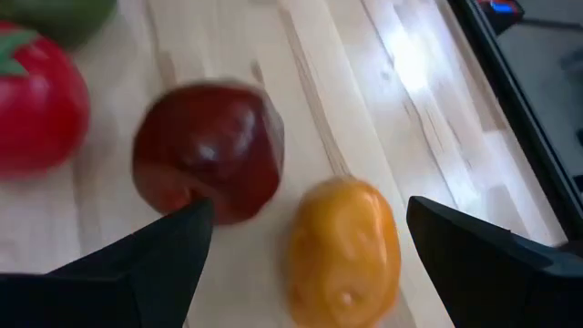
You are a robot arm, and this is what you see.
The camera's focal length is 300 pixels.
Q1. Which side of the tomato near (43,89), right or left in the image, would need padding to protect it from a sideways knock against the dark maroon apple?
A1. right

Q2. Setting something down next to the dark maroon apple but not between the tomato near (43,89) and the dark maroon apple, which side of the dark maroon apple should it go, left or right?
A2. right

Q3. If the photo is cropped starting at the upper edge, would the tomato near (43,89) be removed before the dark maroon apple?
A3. yes

